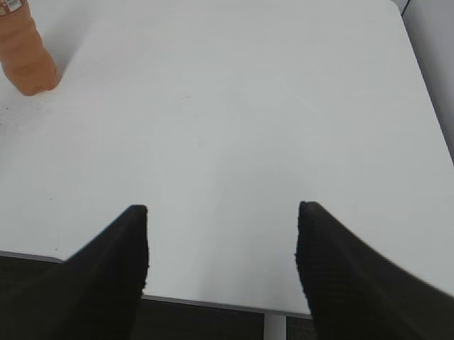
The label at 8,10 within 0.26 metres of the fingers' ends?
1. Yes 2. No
2
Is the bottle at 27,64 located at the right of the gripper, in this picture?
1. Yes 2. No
2
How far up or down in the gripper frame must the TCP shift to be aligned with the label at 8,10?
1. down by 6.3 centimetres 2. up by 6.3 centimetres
2
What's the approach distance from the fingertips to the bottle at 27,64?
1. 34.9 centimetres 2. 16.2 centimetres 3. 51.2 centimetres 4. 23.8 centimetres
1
